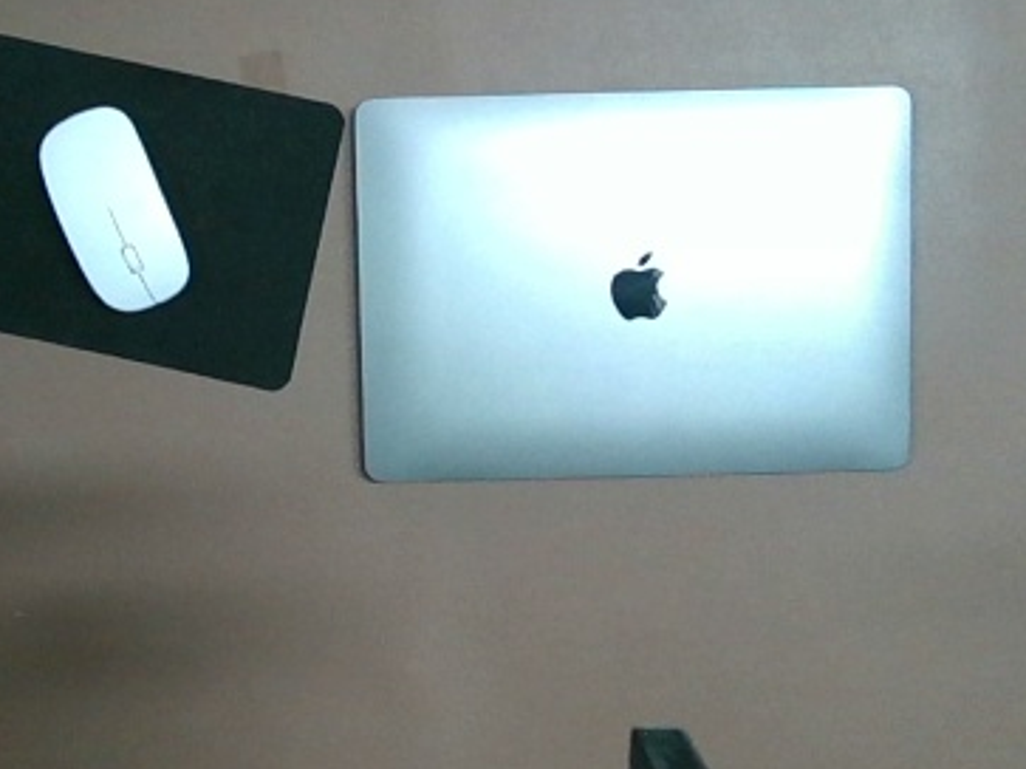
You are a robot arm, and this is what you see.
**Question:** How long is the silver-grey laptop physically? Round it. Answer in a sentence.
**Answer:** That's around 30 centimetres.

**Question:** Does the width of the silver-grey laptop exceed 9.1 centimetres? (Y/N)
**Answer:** Y

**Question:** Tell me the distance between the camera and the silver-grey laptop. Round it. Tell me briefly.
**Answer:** About 60 centimetres from the camera.

